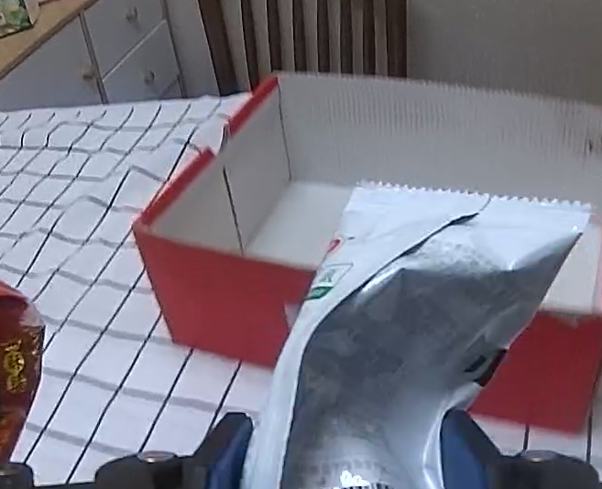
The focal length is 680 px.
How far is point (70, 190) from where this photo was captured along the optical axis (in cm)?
65.0

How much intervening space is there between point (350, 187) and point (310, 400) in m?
0.461

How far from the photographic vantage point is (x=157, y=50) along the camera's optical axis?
1.327 meters

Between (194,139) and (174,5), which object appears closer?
(194,139)

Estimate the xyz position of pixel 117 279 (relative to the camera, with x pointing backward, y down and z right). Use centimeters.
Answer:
(-53.8, 2.8, -14.8)

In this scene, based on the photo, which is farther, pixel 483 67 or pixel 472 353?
pixel 483 67

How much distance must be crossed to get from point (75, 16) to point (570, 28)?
0.902 m

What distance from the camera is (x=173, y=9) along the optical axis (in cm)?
136.2

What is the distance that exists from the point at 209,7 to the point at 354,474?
1.315 meters

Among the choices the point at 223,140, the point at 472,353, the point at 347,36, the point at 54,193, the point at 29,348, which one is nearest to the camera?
the point at 472,353

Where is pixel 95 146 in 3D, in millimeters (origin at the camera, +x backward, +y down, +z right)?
(-707, -106, -221)

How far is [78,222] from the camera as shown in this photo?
0.597 m

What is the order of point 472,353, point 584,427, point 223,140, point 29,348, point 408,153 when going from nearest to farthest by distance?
point 472,353
point 29,348
point 584,427
point 223,140
point 408,153

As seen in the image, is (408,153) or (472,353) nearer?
(472,353)

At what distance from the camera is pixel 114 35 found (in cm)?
117.4

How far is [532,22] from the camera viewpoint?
1.208m

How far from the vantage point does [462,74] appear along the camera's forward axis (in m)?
1.318

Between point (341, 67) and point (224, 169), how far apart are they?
0.875 meters

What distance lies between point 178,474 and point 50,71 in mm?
1022

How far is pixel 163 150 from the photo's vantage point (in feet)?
2.157

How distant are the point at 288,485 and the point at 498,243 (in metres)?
0.063

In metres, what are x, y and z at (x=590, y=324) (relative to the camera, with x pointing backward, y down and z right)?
(-0.305, 0.038, 0.138)

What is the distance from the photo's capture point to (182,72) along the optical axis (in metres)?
1.453
